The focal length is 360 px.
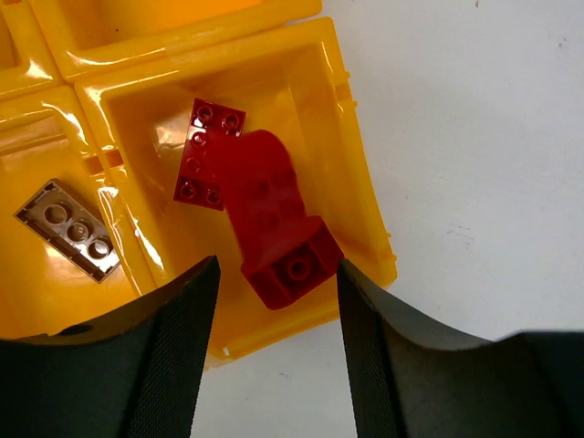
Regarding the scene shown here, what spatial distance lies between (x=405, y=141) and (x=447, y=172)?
0.044m

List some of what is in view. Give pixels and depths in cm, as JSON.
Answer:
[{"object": "yellow tray", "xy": [363, 205], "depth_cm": 18.8}, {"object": "brownish flat plate", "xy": [68, 228], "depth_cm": 21.8}]

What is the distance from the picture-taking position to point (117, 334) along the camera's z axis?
0.237ft

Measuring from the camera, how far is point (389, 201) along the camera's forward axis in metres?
0.272

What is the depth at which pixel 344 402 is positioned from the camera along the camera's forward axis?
299mm

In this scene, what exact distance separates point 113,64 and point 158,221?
71 millimetres

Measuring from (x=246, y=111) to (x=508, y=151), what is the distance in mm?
211

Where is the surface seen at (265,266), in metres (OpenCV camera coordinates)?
(-0.015, 0.027, 0.214)

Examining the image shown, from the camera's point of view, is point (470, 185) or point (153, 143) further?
point (470, 185)

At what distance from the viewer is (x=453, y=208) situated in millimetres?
285

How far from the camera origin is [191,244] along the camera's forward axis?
235mm

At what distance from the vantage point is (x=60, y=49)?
0.473 ft

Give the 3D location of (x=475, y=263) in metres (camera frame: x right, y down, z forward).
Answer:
(0.156, 0.035, 0.299)

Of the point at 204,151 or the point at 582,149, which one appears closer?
the point at 204,151

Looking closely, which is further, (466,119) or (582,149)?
(582,149)

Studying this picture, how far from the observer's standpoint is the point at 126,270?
6.61 inches

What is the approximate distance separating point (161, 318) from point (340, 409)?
0.263 metres

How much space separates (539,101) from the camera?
281 millimetres
